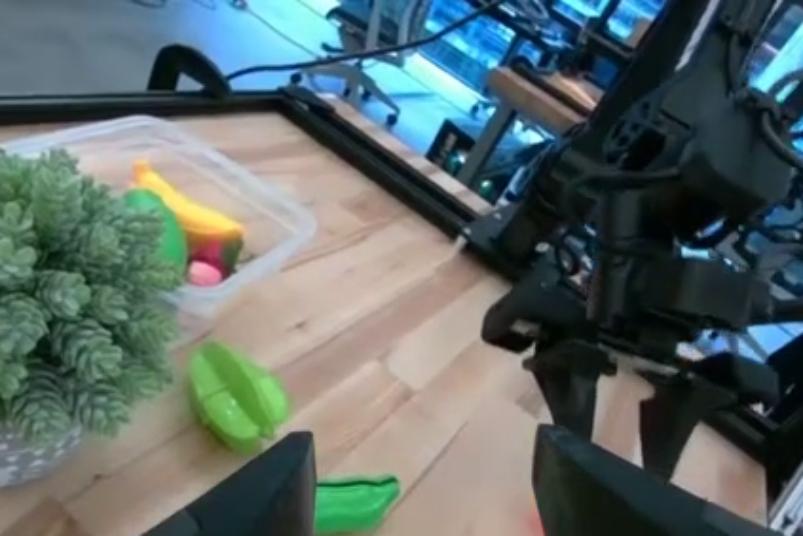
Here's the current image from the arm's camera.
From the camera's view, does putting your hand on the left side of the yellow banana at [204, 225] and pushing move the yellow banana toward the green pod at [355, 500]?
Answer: yes
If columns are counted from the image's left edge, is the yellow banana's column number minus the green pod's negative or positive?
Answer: negative
